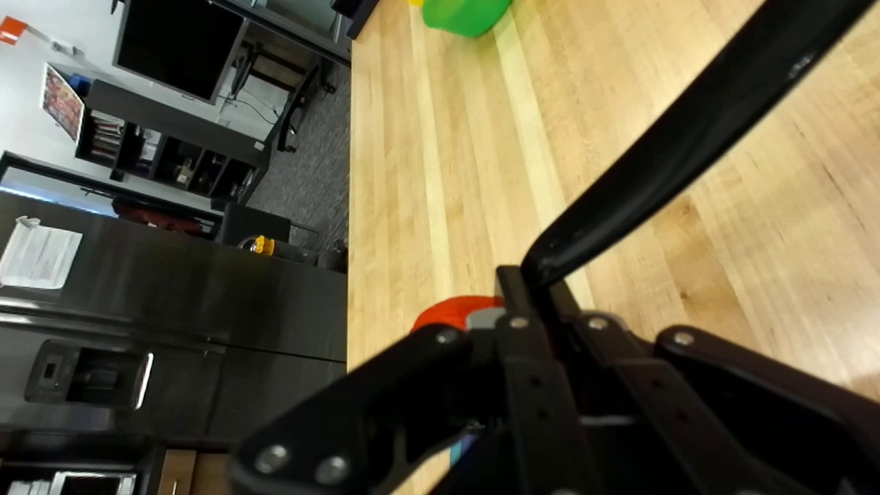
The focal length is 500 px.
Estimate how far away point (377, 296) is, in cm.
55.9
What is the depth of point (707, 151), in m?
0.094
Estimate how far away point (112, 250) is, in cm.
224.2
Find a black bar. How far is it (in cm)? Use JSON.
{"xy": [795, 28], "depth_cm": 7.9}
